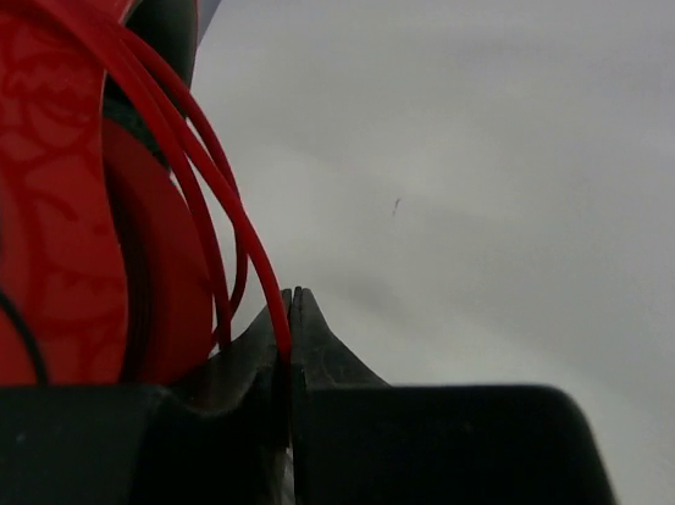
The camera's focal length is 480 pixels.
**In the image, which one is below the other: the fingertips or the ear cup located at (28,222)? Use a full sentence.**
The fingertips appear below the ear cup located at (28,222) in the image.

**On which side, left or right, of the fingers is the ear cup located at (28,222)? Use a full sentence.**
To line up with the ear cup located at (28,222), the gripper must shift left.

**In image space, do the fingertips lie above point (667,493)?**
Yes.

